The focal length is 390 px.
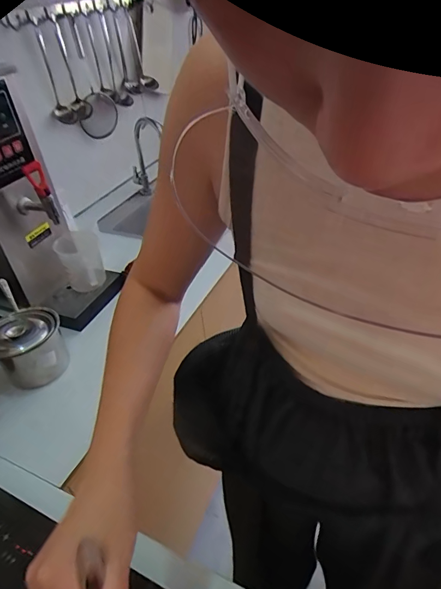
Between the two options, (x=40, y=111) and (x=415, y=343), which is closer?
(x=415, y=343)

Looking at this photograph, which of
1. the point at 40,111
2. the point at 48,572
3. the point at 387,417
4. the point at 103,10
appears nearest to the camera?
the point at 48,572

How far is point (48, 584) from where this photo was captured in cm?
25.2

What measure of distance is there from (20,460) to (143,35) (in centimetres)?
144.6

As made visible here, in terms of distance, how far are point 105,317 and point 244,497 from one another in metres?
0.542

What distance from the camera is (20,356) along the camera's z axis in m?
0.714

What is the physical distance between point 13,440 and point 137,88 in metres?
1.276

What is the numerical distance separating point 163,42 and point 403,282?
1.641 m

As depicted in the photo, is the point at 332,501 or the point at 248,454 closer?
the point at 332,501

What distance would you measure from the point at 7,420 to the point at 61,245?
1.313ft

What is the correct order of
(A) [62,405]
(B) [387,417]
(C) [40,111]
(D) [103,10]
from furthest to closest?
1. (D) [103,10]
2. (C) [40,111]
3. (A) [62,405]
4. (B) [387,417]

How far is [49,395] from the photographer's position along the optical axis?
750 mm

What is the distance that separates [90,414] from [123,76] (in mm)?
1183

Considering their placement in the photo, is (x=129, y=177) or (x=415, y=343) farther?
(x=129, y=177)

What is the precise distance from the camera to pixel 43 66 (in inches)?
42.90

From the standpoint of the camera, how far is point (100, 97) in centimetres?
130.7

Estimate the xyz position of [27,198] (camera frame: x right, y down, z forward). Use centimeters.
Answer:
(-41.0, -20.4, 83.8)

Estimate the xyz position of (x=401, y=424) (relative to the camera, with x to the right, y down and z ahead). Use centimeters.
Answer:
(15.8, 11.4, 34.5)

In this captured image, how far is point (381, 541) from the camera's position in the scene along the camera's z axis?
1.400 ft

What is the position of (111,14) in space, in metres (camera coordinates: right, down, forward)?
(-0.361, -0.928, 1.309)

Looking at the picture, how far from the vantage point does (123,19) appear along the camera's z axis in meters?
1.352

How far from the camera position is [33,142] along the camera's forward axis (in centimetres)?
82.0

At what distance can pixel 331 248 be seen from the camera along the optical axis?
0.856 feet
